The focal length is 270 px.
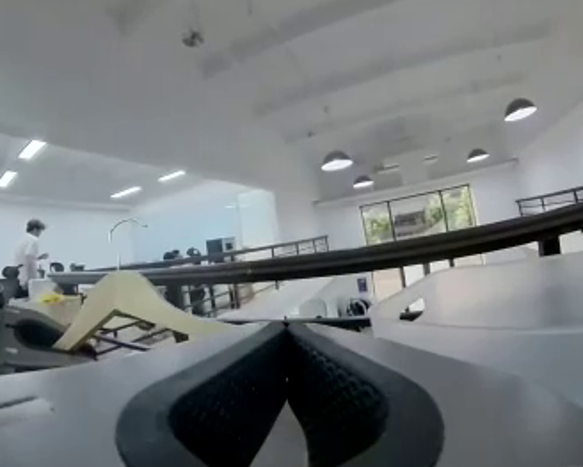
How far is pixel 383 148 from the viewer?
6.478 metres

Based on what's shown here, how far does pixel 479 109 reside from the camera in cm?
481.2

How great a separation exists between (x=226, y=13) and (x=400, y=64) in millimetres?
2826

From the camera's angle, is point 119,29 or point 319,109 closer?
point 119,29

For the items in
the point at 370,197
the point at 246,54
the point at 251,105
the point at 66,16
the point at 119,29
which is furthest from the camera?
the point at 370,197

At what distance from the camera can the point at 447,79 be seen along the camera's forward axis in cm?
394.9

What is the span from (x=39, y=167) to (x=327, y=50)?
6021 mm

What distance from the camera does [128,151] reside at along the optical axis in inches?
100.53

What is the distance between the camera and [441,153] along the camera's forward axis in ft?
20.185

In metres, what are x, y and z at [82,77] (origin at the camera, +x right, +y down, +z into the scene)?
(-2.053, -1.447, 1.937)

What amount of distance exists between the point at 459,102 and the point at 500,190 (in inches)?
111.18

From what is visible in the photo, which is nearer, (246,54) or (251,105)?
(246,54)

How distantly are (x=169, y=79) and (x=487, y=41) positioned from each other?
4948 millimetres

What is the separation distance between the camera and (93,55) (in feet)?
6.540

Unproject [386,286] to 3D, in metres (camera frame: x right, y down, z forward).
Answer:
(2.962, 1.715, 8.275)

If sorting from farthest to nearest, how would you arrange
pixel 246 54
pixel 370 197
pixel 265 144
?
pixel 370 197, pixel 265 144, pixel 246 54

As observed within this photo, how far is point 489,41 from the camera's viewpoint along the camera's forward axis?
10.086ft

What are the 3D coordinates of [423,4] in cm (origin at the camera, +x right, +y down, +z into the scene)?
(175.5, -289.4, 251.3)

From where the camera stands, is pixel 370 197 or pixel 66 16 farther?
pixel 370 197

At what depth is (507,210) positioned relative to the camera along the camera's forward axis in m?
5.771

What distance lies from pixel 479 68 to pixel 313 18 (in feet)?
10.355

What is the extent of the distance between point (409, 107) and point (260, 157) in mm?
3191

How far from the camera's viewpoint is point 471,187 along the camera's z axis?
6.142 meters
